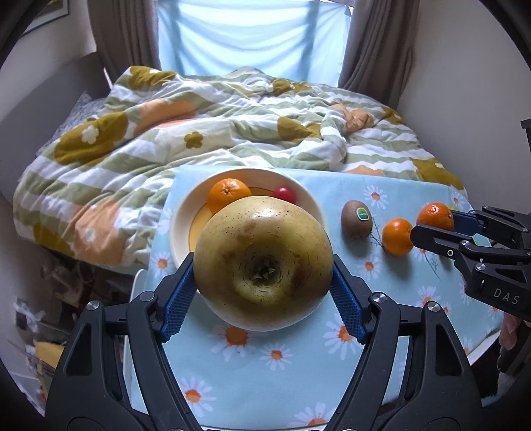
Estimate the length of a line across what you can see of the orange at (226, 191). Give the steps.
True size ~ 5.5 cm
Edges: (206, 202), (244, 183)
Size in the image = sqrt((244 - 206)**2 + (202 - 183)**2) = 42 px
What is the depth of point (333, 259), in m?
0.099
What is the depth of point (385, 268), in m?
0.252
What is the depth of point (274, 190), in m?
0.290
